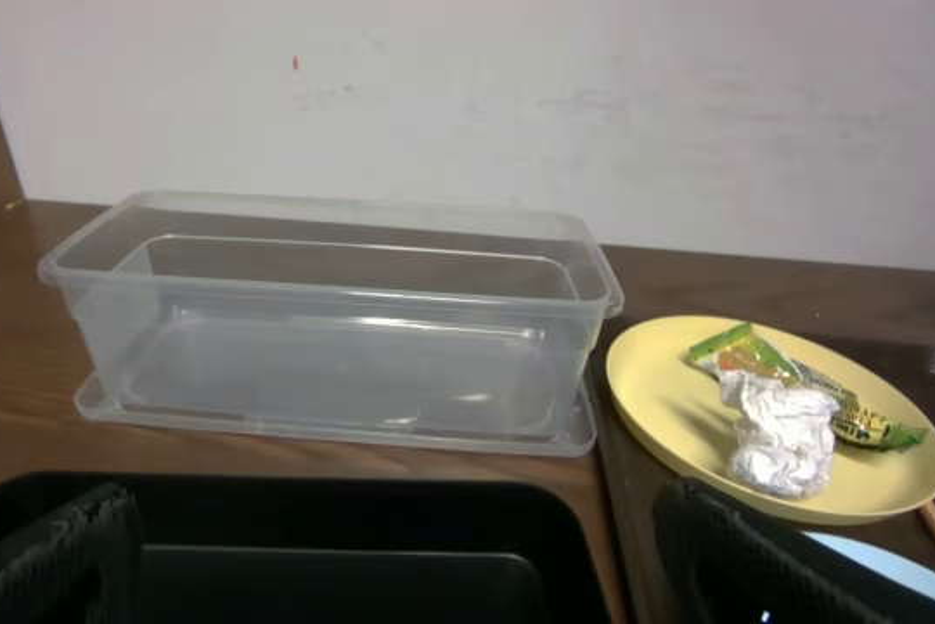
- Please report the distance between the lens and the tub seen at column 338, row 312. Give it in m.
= 0.31
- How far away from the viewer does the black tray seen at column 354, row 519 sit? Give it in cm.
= 27
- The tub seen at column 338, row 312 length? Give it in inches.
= 11
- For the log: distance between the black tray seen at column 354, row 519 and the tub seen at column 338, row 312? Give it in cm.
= 11
